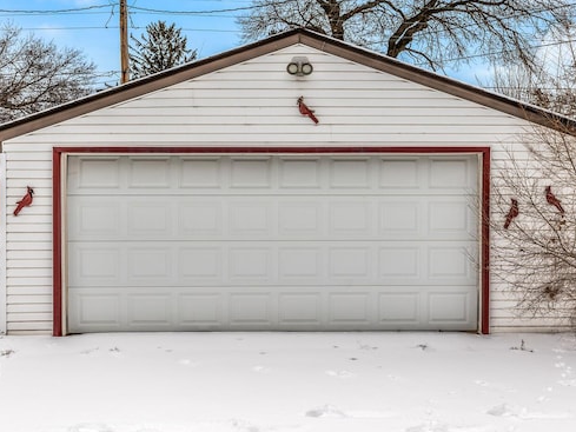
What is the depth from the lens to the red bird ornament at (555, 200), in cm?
634.0
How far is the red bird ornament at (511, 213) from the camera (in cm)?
639.5
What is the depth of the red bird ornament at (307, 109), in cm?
643.8
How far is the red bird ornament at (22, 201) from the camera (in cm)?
637.5
